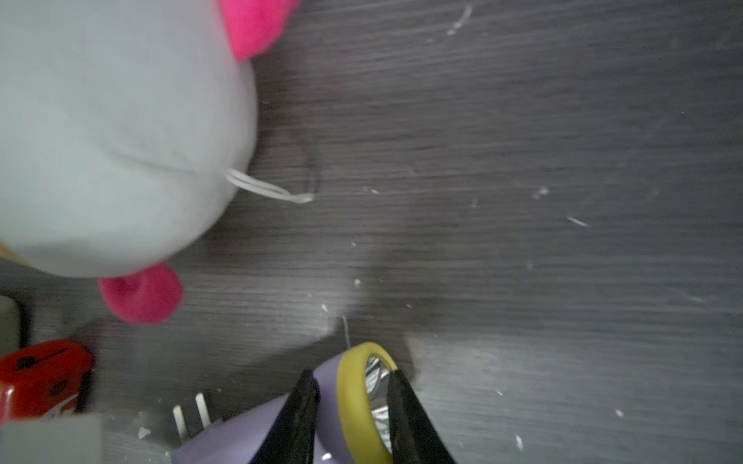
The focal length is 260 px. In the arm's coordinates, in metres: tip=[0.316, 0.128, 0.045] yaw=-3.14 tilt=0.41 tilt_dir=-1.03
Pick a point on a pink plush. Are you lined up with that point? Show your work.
Pink plush: at (143, 297)
Going straight down, the gripper lands at: (359, 382)
Error right in the picture ≈ -0.084 m
Error up in the picture ≈ 0.026 m
Picture right, in the arm's axes = (cos(yaw), sin(yaw)) = (cos(-3.14), sin(-3.14)) = (-1.000, -0.002)
Picture up, in the arm's axes = (-sin(yaw), cos(yaw)) = (0.002, -1.000)
Move = error right × picture right + error up × picture up = -0.084 × (-1.000, -0.002) + 0.026 × (0.002, -1.000) = (0.084, -0.026) m
Goal = tip + move = (0.316, 0.128) + (0.084, -0.026) = (0.400, 0.102) m
Length of the move = √(0.084² + (-0.026)²) = 0.088 m
Lined up (within 0.02 m)? 0.088 ≥ 0.02, so no
